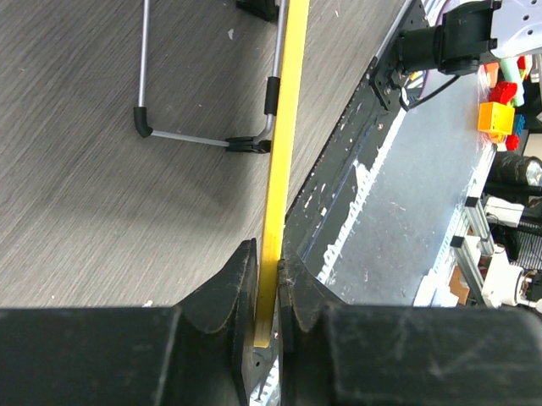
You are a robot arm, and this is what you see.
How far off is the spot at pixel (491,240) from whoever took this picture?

101.2 centimeters

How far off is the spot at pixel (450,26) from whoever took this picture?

50.2 centimeters

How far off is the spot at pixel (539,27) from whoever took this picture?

43.2 centimeters

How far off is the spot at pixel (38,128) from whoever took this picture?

26.4 centimeters

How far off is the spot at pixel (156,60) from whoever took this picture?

31.8 centimeters

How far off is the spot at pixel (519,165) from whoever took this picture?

310.1 centimeters

